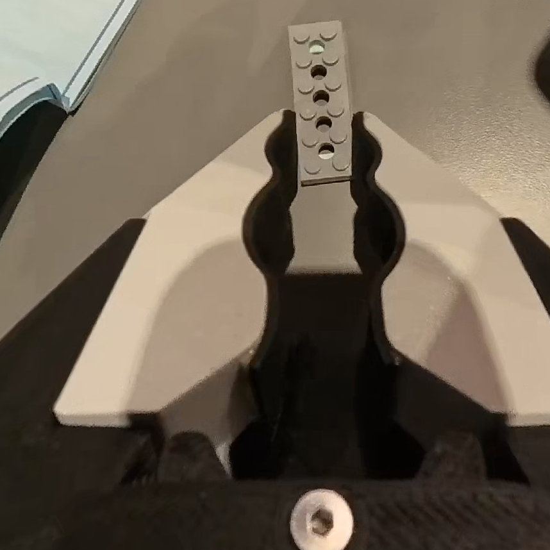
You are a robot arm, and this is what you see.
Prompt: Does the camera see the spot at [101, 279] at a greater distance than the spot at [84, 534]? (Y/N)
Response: Y

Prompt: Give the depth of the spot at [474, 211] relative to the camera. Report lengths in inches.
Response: 3.7 inches

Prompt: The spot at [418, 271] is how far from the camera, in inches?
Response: 3.3 inches

